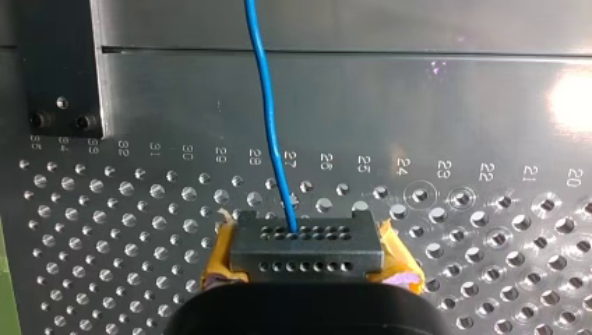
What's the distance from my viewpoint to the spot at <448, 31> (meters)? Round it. 0.20 m
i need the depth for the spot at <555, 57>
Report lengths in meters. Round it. 0.19 m
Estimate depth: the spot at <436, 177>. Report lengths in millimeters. 216 mm
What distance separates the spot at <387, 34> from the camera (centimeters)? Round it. 20 cm
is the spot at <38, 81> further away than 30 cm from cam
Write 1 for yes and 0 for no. 0
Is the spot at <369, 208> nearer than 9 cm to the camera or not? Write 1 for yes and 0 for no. 0
